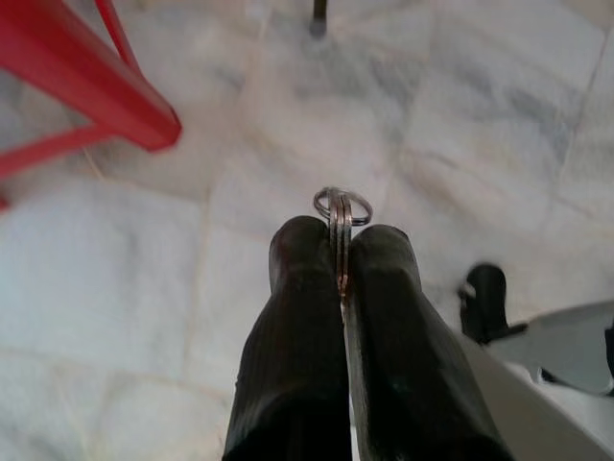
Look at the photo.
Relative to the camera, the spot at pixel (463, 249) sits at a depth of 0.654 metres.
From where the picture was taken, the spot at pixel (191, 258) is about 0.631 metres away.
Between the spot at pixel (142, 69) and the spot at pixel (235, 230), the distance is 0.304 metres.
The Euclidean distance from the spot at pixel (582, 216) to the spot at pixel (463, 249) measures 0.221 metres.
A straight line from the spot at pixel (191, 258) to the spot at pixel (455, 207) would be 0.448 metres long.
